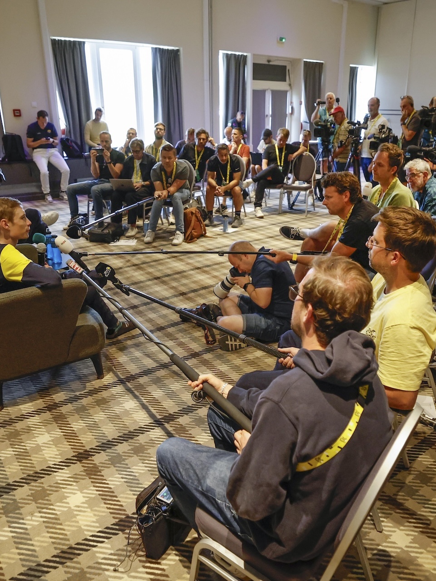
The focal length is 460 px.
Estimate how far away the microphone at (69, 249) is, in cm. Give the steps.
Opposite edges: (54, 242), (88, 269)
True size across the line of sight ≈ 23.9 cm
Size in the image = √((88 − 54)² + (269 − 242)²) = 43 px
Distance from the camera = focal length × true size ÷ size in the image = 460 × 23.9 ÷ 43 = 255.7 cm
